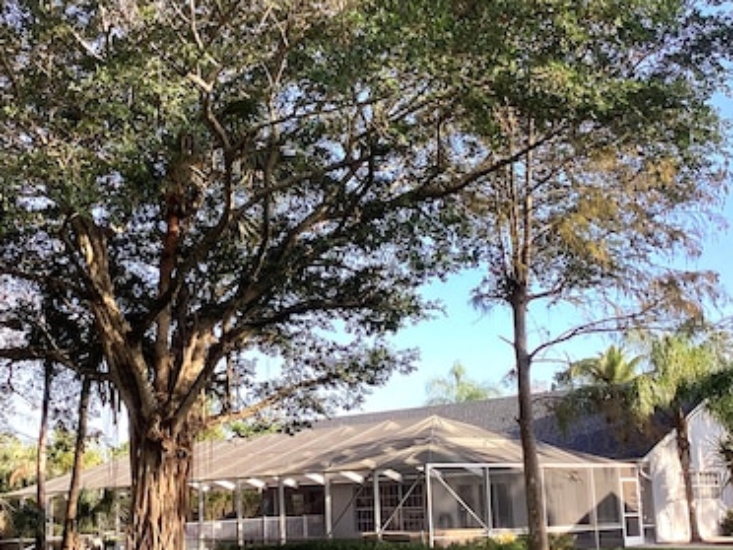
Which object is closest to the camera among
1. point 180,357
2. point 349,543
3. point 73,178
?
point 73,178

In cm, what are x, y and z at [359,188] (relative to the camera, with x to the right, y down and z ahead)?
(-11, -136, 1708)

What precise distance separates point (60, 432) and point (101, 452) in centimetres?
2202

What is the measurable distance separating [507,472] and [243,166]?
16.5m

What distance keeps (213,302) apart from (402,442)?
11.3 metres

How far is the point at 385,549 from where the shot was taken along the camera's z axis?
25705 millimetres

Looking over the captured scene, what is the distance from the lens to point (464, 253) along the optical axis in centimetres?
2005

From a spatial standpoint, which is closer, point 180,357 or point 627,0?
point 627,0

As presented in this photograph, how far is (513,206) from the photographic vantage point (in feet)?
65.9

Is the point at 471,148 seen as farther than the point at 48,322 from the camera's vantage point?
No

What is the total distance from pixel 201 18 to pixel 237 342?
26.6 feet

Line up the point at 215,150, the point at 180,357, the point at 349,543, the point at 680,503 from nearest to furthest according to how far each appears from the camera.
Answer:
the point at 215,150 < the point at 180,357 < the point at 349,543 < the point at 680,503

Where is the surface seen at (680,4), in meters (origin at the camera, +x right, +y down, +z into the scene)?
(4.06, -3.49, 14.24)

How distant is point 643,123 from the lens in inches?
565

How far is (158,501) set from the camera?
749 inches

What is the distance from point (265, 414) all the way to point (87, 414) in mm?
8067

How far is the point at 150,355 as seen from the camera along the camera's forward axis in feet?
66.7

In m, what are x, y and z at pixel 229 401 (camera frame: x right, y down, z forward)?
(-2.82, 2.60, 22.17)

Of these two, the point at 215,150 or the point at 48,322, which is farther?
the point at 48,322

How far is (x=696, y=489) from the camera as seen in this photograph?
3556 centimetres

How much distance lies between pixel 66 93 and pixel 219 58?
83.9 inches

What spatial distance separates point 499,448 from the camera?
99.6ft

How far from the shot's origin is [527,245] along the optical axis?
20185mm
